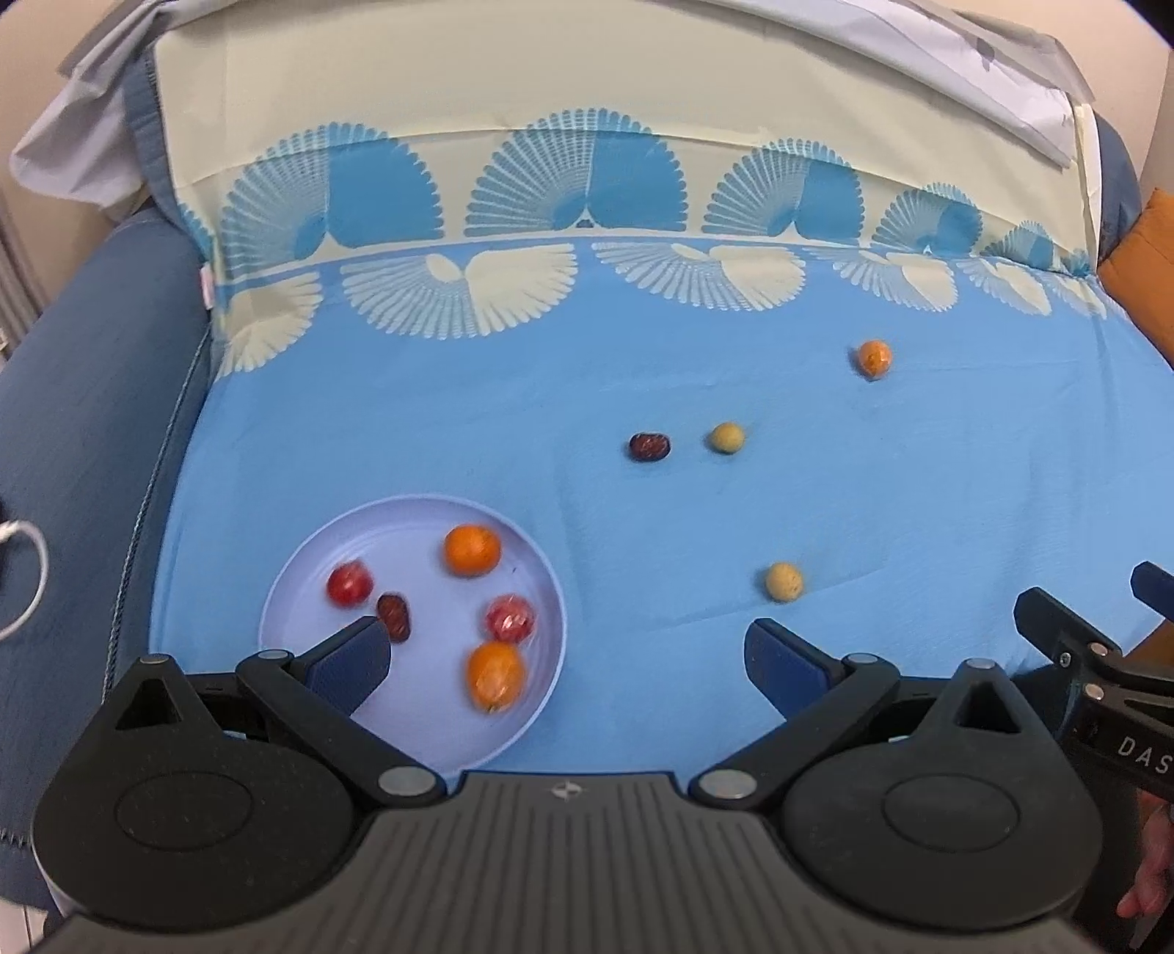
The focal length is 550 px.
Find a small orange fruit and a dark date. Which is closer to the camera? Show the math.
Small orange fruit: pixel (470, 548), depth ≈ 34.1 cm
Dark date: pixel (646, 448), depth ≈ 42.6 cm
Depths: 34.1 < 42.6
Closer: small orange fruit
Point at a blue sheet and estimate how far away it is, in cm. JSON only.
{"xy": [1009, 459], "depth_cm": 44.1}
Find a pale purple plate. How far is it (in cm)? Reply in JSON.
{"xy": [422, 710], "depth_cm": 30.2}
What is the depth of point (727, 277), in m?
0.601
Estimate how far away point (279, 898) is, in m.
0.036
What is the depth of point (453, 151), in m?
0.511
